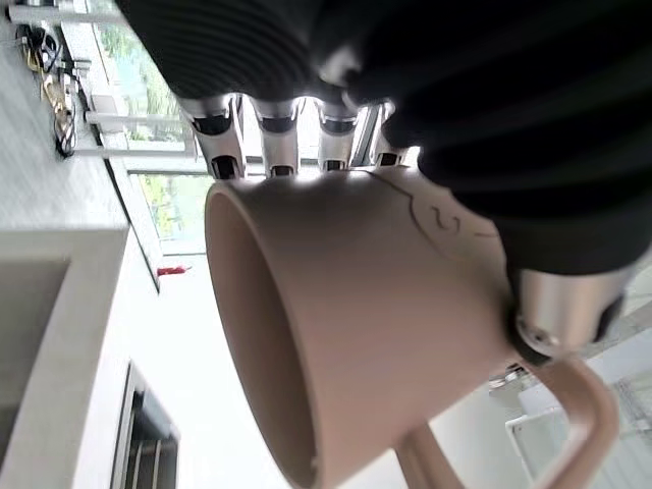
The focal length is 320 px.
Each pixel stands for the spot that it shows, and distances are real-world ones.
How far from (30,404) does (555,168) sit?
1.372ft

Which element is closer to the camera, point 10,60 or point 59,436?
point 59,436

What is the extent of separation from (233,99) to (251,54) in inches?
1.80

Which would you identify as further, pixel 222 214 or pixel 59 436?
pixel 59 436

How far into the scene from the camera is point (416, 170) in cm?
10.7

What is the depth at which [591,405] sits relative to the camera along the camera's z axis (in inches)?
3.66

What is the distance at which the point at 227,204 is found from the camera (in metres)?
0.118

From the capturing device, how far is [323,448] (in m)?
0.071

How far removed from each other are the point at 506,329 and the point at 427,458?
1.65 inches

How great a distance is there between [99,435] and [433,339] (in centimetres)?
38.4

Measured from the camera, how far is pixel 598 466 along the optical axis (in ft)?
0.283

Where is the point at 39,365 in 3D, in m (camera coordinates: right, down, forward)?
(-0.287, 0.103, 0.313)

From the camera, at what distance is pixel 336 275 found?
0.246 ft

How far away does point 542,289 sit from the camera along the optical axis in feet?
0.232

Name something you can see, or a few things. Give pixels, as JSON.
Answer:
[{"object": "mug", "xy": [357, 335]}]

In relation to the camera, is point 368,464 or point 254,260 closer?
point 368,464

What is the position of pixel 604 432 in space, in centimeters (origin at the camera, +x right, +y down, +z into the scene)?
(7.6, 4.8, 8.8)

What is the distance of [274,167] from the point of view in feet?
0.463
